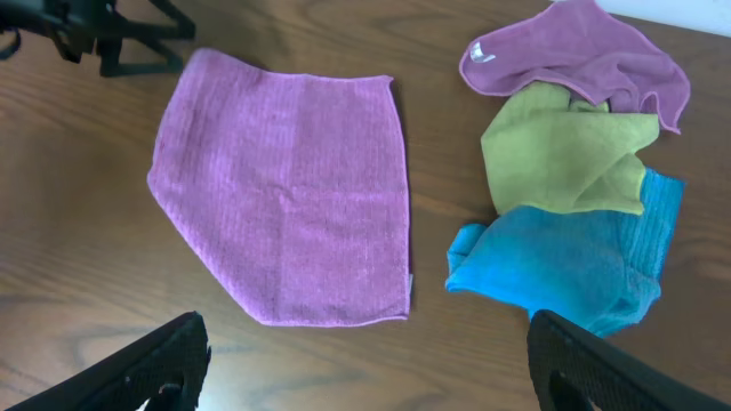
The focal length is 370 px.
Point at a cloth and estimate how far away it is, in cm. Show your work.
Location: (278, 176)
Edges: (150, 188), (407, 188)
Apparent size = 407 − 150 = 257 px
Real size ≈ 28.2 cm
Depth = focal length × real size ÷ apparent size = 370 × 28.2 ÷ 257 = 40.6 cm
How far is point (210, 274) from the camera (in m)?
0.392
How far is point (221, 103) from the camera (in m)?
0.442
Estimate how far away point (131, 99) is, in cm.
45.0
